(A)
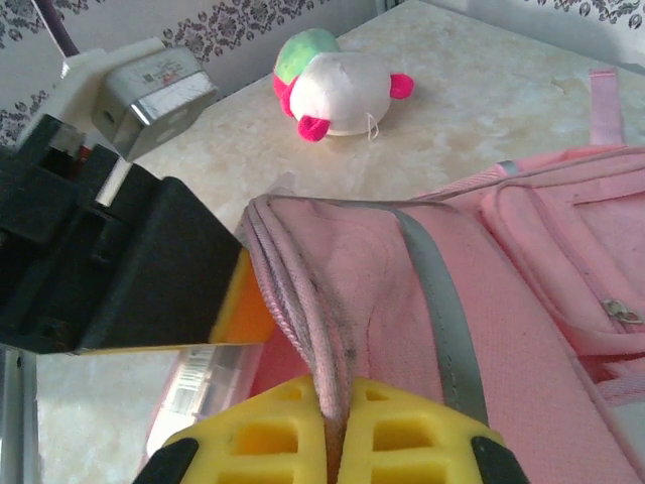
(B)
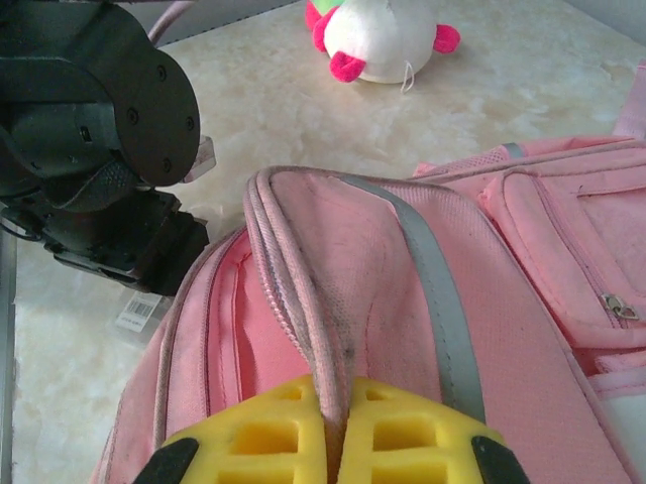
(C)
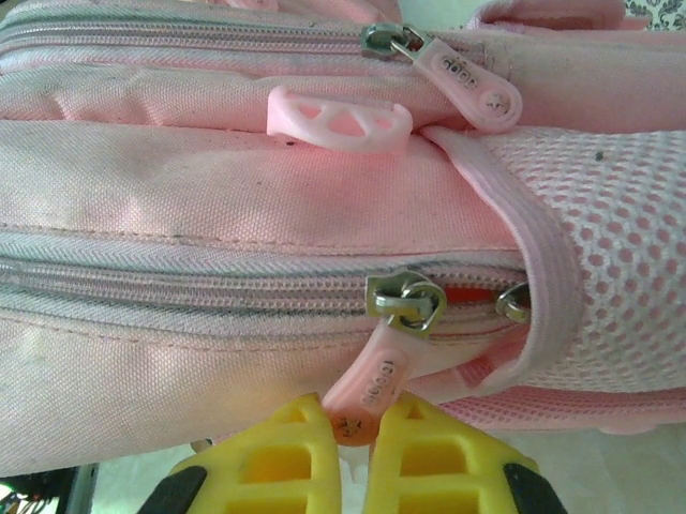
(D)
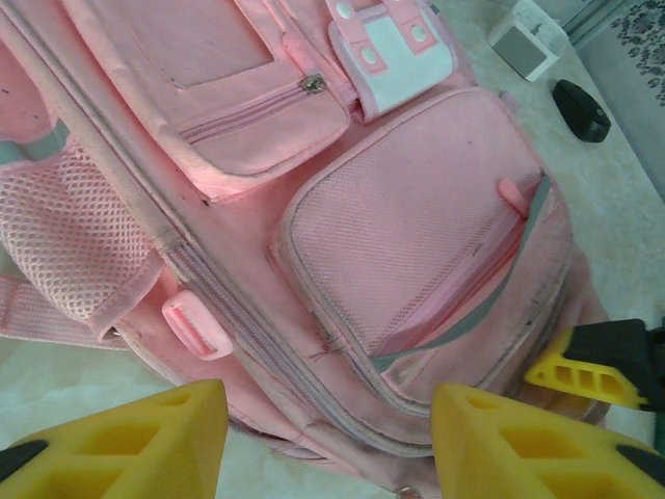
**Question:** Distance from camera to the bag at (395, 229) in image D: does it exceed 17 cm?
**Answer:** yes

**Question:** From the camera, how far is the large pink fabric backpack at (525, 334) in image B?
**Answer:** Depth: 19.1 cm.

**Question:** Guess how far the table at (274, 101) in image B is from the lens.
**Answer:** The camera is 46.5 cm from the table at (274, 101) in image B.

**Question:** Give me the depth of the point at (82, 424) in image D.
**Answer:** 7.0 cm or so.

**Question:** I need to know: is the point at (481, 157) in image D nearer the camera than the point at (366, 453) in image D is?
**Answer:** no

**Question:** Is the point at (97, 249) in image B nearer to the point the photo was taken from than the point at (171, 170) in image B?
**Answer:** no

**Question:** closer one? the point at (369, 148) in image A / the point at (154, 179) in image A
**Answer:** The point at (154, 179) in image A is closest.

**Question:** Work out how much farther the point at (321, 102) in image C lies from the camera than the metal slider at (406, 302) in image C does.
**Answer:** Roughly 2.0 cm farther from the camera.

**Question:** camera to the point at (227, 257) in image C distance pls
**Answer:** Roughly 9.0 cm from the viewpoint.

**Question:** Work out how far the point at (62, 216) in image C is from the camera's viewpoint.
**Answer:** Looks like 9.3 cm.

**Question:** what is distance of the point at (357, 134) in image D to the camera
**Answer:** Roughly 25.2 cm.

